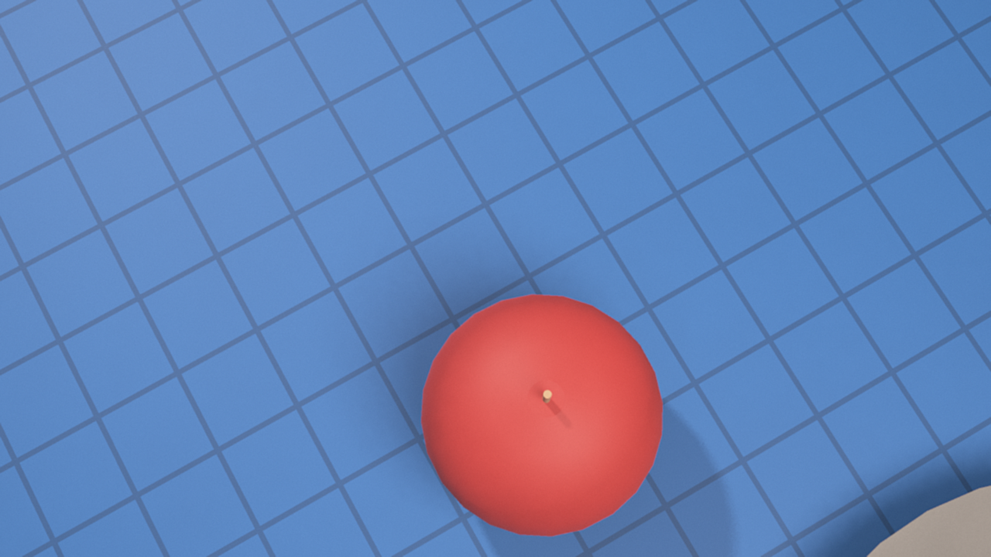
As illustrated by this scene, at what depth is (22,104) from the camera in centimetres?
48.0

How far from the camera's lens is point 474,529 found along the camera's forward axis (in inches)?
17.38

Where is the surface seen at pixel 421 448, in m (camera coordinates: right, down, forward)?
(-0.027, 0.063, 0.448)

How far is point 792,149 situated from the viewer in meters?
0.48

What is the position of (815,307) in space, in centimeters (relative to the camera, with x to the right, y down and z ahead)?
(12.2, 1.1, 46.1)

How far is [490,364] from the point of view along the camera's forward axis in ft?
1.26

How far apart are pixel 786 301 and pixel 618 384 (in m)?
0.11

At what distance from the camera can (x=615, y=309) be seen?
461mm

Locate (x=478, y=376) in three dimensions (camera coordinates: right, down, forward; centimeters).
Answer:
(-0.5, 3.1, 38.3)

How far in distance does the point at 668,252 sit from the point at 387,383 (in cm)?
11.9

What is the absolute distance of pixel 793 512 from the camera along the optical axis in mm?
443

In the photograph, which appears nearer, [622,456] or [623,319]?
[622,456]

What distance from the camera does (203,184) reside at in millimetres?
472

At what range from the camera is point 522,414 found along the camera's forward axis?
0.38 meters

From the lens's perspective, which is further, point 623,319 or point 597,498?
point 623,319

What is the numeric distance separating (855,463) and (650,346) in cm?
8.6

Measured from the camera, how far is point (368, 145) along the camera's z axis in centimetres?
47.6

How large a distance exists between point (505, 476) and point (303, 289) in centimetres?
12.8

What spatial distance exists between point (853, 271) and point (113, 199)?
0.944ft

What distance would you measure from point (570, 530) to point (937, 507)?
0.428 feet
